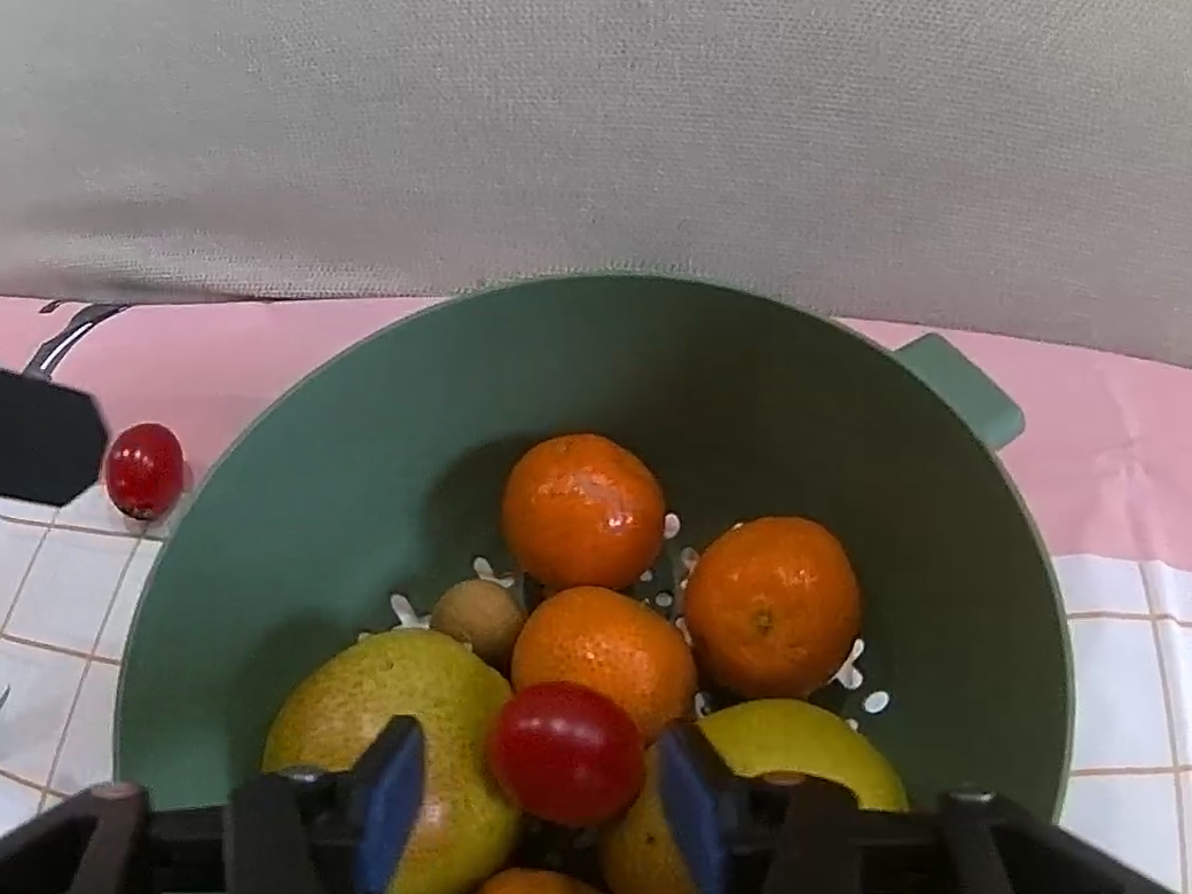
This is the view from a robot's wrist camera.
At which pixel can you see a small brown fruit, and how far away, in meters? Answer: <480, 617>, 0.231 m
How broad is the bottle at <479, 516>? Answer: not in frame
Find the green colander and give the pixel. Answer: <936, 451>
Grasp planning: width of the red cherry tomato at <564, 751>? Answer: 0.033 m
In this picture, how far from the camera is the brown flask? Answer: can't see any brown flask
